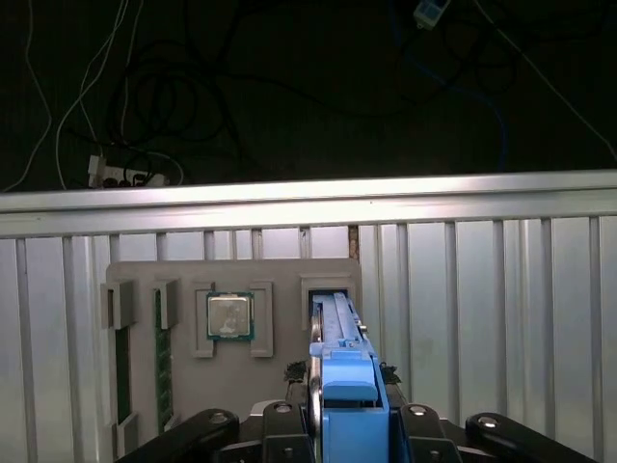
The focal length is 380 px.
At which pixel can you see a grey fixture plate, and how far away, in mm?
(281, 275), 306 mm

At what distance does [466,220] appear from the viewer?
0.312m

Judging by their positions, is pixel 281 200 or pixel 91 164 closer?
pixel 281 200

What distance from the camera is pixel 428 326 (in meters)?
0.314

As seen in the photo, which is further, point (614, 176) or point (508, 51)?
point (508, 51)

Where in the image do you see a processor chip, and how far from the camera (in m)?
[228, 316], 0.294 m

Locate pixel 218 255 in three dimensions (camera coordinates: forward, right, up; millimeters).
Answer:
(313, -74, -15)

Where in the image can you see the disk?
(339, 333)

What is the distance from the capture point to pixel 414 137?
112.3 cm

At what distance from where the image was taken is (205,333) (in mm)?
298

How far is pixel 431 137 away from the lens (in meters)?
1.122

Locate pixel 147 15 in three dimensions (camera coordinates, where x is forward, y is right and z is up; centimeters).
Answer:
(113.5, -48.6, 66.3)

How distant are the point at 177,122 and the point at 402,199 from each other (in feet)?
3.292

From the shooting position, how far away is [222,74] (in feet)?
3.708

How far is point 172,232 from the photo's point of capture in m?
0.314

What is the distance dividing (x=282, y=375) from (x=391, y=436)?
20.4cm

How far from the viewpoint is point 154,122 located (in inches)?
45.12

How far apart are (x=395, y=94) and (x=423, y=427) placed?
45.06 inches

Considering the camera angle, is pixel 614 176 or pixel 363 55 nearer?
pixel 614 176

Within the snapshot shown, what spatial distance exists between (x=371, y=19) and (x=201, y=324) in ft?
3.637
